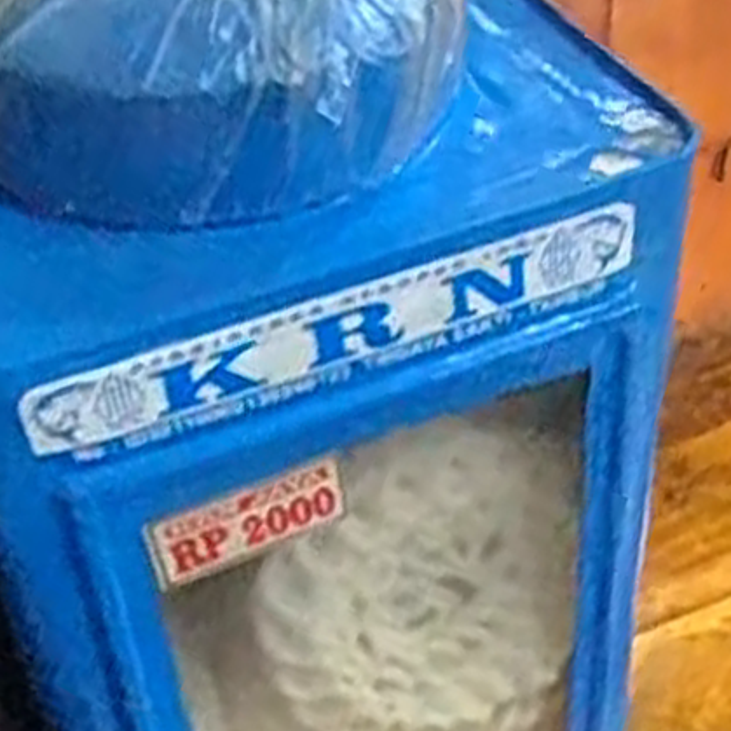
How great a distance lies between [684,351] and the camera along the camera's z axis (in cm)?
82.5

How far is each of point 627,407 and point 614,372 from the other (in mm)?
24

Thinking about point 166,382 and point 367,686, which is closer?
point 166,382

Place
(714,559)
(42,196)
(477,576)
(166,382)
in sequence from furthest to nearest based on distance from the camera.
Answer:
1. (714,559)
2. (477,576)
3. (42,196)
4. (166,382)

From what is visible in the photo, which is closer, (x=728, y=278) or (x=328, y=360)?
(x=328, y=360)

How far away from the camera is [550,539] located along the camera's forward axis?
489 millimetres

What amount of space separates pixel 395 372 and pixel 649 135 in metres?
0.10

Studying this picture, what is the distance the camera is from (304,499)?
0.40 metres

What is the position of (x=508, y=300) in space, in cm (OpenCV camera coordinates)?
(4.1, -1.9, 38.8)

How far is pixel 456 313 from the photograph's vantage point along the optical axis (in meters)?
0.38

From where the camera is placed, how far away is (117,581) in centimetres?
39.3

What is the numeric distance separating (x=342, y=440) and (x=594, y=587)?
0.506 ft

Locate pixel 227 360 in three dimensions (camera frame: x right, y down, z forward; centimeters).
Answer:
(-3.7, -0.1, 36.0)

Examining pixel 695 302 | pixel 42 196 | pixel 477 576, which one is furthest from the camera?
pixel 695 302

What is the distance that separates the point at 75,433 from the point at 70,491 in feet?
0.07

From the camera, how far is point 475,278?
0.38 meters

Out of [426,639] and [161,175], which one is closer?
[161,175]

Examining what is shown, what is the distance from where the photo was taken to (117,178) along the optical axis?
381 mm

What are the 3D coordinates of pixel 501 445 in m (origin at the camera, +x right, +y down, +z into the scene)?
(0.047, 0.028, 0.460)

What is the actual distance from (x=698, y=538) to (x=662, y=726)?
12.0cm

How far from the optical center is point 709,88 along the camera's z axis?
28.84 inches

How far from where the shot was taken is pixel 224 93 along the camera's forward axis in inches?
14.09

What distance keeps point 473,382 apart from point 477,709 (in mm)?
178
